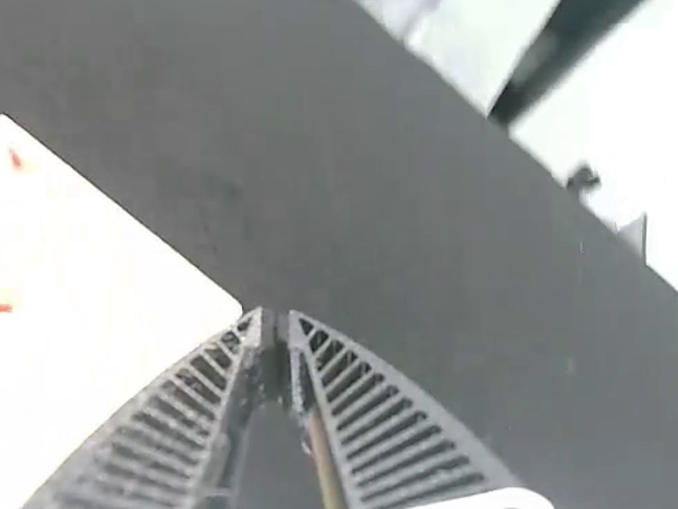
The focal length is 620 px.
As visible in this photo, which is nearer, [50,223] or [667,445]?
[50,223]

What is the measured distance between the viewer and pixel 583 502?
31.4 cm

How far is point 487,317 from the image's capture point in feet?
1.143

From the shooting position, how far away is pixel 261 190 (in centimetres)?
30.9

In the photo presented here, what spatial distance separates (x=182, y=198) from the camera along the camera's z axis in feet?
0.919

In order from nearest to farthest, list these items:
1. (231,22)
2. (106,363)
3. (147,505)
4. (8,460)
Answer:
(147,505)
(8,460)
(106,363)
(231,22)

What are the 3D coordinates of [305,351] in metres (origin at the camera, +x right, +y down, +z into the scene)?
(-0.006, 0.018, 0.118)

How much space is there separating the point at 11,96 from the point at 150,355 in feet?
0.420

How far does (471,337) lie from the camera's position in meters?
0.333

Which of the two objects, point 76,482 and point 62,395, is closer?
point 76,482

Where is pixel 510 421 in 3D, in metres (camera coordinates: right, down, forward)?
(0.085, 0.083, 0.317)

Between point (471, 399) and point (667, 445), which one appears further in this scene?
point (667, 445)

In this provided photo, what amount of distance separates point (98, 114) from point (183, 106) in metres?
0.045

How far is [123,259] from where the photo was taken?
9.74 inches

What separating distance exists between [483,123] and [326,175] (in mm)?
174

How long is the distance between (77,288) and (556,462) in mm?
241

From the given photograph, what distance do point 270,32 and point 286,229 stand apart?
0.486 feet

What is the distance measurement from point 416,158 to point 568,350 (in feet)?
0.477

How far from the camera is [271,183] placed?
1.031 ft

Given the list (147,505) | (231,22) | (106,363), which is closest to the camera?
(147,505)

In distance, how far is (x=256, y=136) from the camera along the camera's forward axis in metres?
0.326

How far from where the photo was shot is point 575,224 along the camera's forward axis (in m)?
0.451

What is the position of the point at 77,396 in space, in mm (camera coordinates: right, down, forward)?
(-89, 48, 213)
